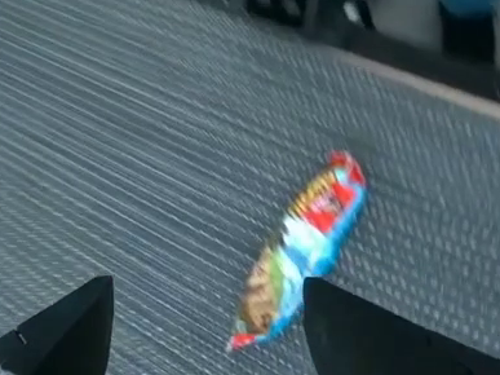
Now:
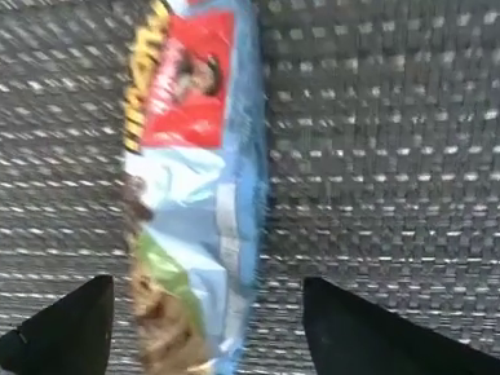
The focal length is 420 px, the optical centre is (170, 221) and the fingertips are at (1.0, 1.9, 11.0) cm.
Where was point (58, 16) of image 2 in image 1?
[284, 163]
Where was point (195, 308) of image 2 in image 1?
[279, 291]
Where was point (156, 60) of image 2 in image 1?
[321, 192]
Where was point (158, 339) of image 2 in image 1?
[253, 299]
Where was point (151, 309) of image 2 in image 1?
[257, 286]
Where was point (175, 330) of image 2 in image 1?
[265, 297]
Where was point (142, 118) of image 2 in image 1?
[304, 212]
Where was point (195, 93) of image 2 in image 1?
[329, 210]
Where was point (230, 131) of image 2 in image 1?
[333, 231]
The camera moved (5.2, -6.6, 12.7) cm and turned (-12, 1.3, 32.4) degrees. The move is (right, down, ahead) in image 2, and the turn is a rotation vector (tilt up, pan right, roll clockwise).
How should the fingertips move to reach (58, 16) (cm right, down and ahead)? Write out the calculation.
Same point in image 1: (284, 163)
Lens distortion: small
Without the rotation = (284, 163) rotated by (12, -1.3, -32.4) degrees = (205, 20)
Parallax in x = 205 − 58 = 147 px
Pixels from centre = 205 − 170 = 35 px
Depth = (focal length × move right − pixels from centre × move ahead) ÷ parallax = (420 × 5.2 − 35 × 12.7) ÷ 147 = (2184 − 444.5) ÷ 147 = 1739.5 ÷ 147 = 11.8 cm
Right of the camera = (x − centre x) × depth ÷ focal length = (58 − 170) × 11.8 ÷ 420 = -3.1 cm
Down from the camera = (y − centre y) × depth ÷ focal length = (16 − 221) × 11.8 ÷ 420 = -5.8 cm
Offset = (right, down, depth) − fingertips = (-3.1, -5.8, 11.8) − (1.0, 1.9, 11.0) = (-4.1, -7.7, 0.8) cm
Between the fingers? no
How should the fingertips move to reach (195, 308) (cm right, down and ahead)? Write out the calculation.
Same point in image 1: (279, 291)
Lens distortion: small
Without the rotation = (279, 291) rotated by (12, -1.3, -32.4) degrees = (266, 141)
Parallax in y = 141 − 308 = -167 px
Pixels from centre = 141 − 221 = -80 px
Depth = (focal length × move down − pixels from centre × move ahead) ÷ parallax = (420 × (-6.6) − (-80) × 12.7) ÷ (-167) = (-2772 − (-1016)) ÷ (-167) = -1756 ÷ (-167) = 10.5 cm
Right of the camera = (x − centre x) × depth ÷ focal length = (195 − 170) × 10.5 ÷ 420 = 0.6 cm
Down from the camera = (y − centre y) × depth ÷ focal length = (308 − 221) × 10.5 ÷ 420 = 2.2 cm
Offset = (right, down, depth) − fingertips = (0.6, 2.2, 10.5) − (1.0, 1.9, 11.0) = (-0.4, 0.3, -0.5) cm
Between the fingers? yes
